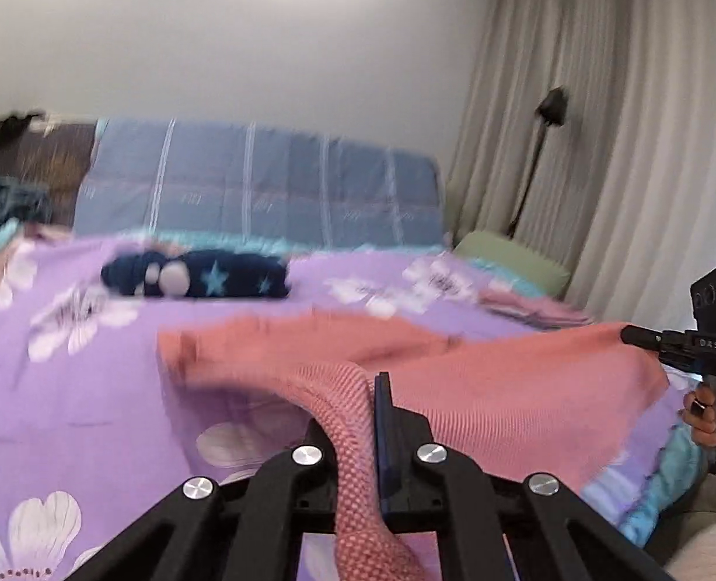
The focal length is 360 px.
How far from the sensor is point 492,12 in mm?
1567

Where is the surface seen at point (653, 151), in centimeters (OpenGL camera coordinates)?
(117.9, 56.6, -99.2)

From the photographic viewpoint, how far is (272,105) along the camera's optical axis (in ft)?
4.43

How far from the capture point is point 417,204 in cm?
155.0

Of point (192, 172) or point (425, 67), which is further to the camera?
point (425, 67)

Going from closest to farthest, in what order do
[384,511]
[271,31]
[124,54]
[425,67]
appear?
[384,511]
[124,54]
[271,31]
[425,67]

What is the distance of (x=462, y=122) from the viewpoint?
72.47 inches

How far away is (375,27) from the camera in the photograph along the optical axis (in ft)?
4.62

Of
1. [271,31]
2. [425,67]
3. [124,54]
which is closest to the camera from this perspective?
[124,54]

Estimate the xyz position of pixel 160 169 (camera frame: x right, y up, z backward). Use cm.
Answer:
(-66.2, 40.3, -102.5)

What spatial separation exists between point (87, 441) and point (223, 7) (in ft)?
5.29

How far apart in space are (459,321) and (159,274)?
22.92 inches

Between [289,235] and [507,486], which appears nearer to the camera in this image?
[507,486]

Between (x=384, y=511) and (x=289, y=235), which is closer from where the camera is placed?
(x=384, y=511)

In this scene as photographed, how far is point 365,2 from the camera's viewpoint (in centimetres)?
133.2

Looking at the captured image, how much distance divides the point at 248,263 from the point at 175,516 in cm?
61.2

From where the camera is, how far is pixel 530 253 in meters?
1.37

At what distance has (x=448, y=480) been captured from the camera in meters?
0.07

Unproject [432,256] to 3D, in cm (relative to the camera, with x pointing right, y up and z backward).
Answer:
(25.7, 11.7, -121.9)

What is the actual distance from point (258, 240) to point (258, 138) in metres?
0.42

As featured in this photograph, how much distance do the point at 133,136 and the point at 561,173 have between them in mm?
1706

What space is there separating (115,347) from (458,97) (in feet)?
6.60

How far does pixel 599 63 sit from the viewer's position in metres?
1.08
